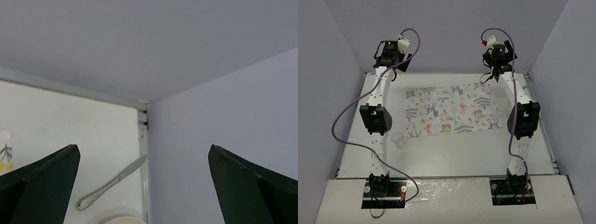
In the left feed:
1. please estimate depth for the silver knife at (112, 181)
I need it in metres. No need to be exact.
0.40 metres
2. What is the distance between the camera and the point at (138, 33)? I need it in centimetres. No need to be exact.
28 centimetres
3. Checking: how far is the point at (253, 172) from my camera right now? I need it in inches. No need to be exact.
4 inches
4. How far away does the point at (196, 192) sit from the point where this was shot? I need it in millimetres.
438 millimetres
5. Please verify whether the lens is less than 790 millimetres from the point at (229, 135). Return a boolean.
true
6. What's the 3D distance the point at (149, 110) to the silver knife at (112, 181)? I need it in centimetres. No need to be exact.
21 centimetres
